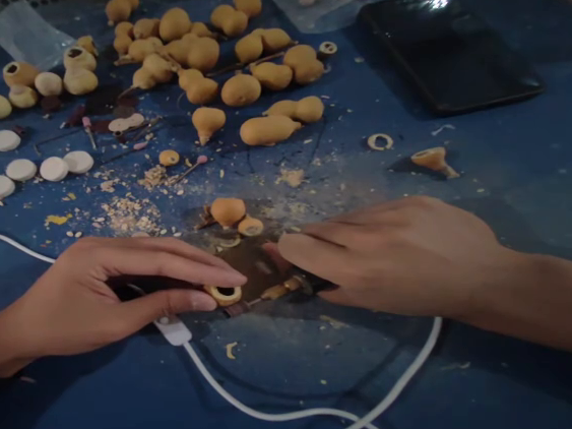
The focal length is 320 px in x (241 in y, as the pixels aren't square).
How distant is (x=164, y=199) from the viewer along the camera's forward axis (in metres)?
0.242

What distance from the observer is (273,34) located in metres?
0.324

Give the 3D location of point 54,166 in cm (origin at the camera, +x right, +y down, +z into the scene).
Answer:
(-18.5, -5.7, 23.0)

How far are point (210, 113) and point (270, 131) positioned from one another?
0.051 metres

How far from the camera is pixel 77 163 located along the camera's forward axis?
0.239 metres

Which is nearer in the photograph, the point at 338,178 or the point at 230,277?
the point at 230,277

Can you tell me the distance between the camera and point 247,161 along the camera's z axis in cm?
27.3

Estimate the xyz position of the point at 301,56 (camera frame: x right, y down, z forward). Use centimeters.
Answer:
(0.8, -17.3, 31.2)

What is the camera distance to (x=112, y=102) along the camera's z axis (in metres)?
0.283

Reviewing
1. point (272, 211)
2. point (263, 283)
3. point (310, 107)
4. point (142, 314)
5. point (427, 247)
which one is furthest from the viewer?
point (310, 107)

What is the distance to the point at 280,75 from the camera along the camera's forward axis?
0.299 meters

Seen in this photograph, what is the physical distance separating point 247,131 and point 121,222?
5.33 inches

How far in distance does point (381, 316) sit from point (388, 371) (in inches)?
1.66

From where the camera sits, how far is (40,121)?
26.1cm

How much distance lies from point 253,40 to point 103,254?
29.1 cm

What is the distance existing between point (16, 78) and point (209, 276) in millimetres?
309

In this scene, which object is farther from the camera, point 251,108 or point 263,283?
point 251,108

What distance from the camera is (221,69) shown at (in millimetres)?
315

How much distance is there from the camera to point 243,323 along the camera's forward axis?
0.208 metres

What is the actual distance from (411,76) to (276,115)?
0.126 metres

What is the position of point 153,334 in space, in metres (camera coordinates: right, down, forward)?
(-0.084, 0.107, 0.193)

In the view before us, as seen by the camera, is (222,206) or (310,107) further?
(310,107)

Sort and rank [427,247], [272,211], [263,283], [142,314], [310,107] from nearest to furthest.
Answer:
[142,314] → [427,247] → [263,283] → [272,211] → [310,107]
